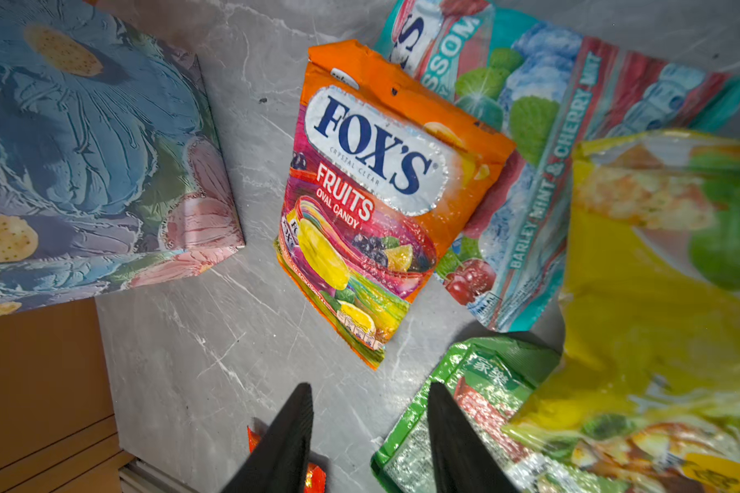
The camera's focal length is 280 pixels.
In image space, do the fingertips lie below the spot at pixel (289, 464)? No
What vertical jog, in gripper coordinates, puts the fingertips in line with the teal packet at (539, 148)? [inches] 2.7 up
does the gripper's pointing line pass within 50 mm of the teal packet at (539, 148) No
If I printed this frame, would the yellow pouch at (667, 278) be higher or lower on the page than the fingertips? Higher
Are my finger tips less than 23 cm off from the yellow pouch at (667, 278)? Yes
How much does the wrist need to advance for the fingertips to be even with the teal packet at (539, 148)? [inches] 2.2
